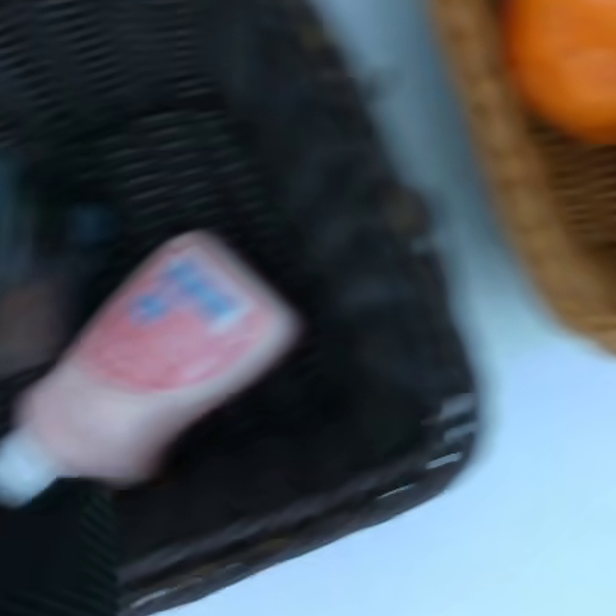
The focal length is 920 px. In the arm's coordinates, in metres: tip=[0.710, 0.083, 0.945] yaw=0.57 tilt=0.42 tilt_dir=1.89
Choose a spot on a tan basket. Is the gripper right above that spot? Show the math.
Tan basket: at (592, 237)
Spot straight below the gripper: (323, 361)
Gap right in the image ≈ 0.104 m
Gap up in the image ≈ 0.046 m
Image right, in the arm's axes = (cos(yaw), sin(yaw)) = (cos(0.57), sin(0.57)) = (0.842, 0.540)
Image up, in the arm's axes = (-sin(yaw), cos(yaw)) = (-0.540, 0.842)
Move = gap right · image right + gap up · image up = 0.104 · (0.842, 0.540) + 0.046 · (-0.540, 0.842) = (0.063, 0.095) m
Goal = tip + move = (0.710, 0.083) + (0.063, 0.095) = (0.773, 0.178) m
Length of the move = √(0.063² + 0.095²) = 0.114 m
Lined up (within 0.02 m)? 0.114 ≥ 0.02, so no
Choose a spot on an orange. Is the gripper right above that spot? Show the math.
Orange: at (612, 12)
Spot straight below the gripper: (323, 361)
Gap right in the image ≈ 0.098 m
Gap up in the image ≈ 0.122 m
Image right, in the arm's axes = (cos(yaw), sin(yaw)) = (cos(0.57), sin(0.57)) = (0.842, 0.540)
Image up, in the arm's axes = (-sin(yaw), cos(yaw)) = (-0.540, 0.842)
Move = gap right · image right + gap up · image up = 0.098 · (0.842, 0.540) + 0.122 · (-0.540, 0.842) = (0.017, 0.156) m
Goal = tip + move = (0.710, 0.083) + (0.017, 0.156) = (0.727, 0.239) m
Length of the move = √(0.017² + 0.156²) = 0.157 m
Lined up (within 0.02 m)? 0.157 ≥ 0.02, so no
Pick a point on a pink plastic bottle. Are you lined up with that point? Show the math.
Pink plastic bottle: at (191, 331)
Spot straight below the gripper: (323, 361)
Gap right in the image ≈ -0.044 m
Gap up in the image ≈ 0.014 m
Image right, in the arm's axes = (cos(yaw), sin(yaw)) = (cos(0.57), sin(0.57)) = (0.842, 0.540)
Image up, in the arm's axes = (-sin(yaw), cos(yaw)) = (-0.540, 0.842)
Move = gap right · image right + gap up · image up = -0.044 · (0.842, 0.540) + 0.014 · (-0.540, 0.842) = (-0.045, -0.012) m
Goal = tip + move = (0.710, 0.083) + (-0.045, -0.012) = (0.665, 0.071) m
Length of the move = √((-0.045)² + (-0.012)²) = 0.047 m
Lined up (within 0.02 m)? 0.047 ≥ 0.02, so no
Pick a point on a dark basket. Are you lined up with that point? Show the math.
Dark basket: at (134, 50)
Spot straight below the gripper: (323, 361)
Gap right in the image ≈ -0.065 m
Gap up in the image ≈ 0.110 m
Image right, in the arm's axes = (cos(yaw), sin(yaw)) = (cos(0.57), sin(0.57)) = (0.842, 0.540)
Image up, in the arm's axes = (-sin(yaw), cos(yaw)) = (-0.540, 0.842)
Move = gap right · image right + gap up · image up = -0.065 · (0.842, 0.540) + 0.110 · (-0.540, 0.842) = (-0.114, 0.058) m
Goal = tip + move = (0.710, 0.083) + (-0.114, 0.058) = (0.596, 0.141) m
Length of the move = √((-0.114)² + 0.058²) = 0.128 m
Lined up (within 0.02 m)? 0.128 ≥ 0.02, so no
